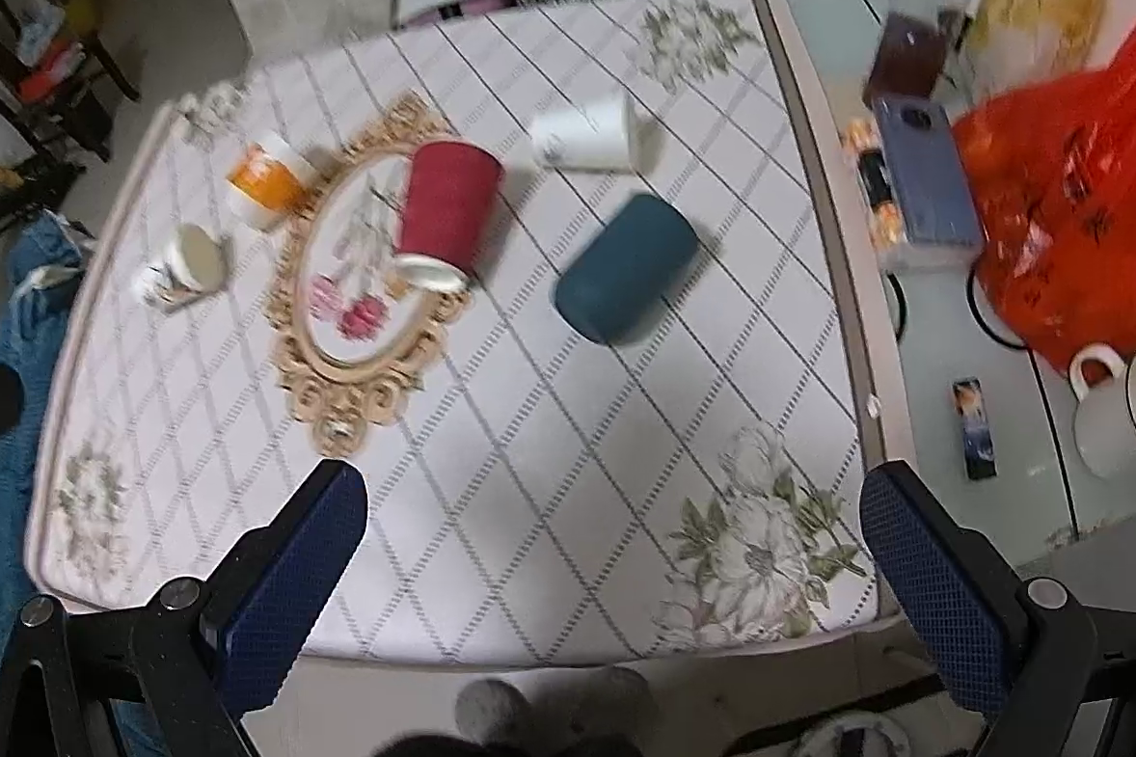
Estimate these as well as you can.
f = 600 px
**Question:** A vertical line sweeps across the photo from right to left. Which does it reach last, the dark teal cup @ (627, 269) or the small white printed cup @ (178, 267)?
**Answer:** The small white printed cup.

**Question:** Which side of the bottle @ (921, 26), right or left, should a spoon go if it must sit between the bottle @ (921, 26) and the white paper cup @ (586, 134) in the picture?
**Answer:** Left.

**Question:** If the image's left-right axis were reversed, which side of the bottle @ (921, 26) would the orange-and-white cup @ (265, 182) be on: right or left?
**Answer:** Right.

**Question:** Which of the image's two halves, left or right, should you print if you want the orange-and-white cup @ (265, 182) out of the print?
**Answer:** Right.

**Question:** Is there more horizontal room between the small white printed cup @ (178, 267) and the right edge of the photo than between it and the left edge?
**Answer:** Yes.

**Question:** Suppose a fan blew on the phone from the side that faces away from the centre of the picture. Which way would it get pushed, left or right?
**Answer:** Left.

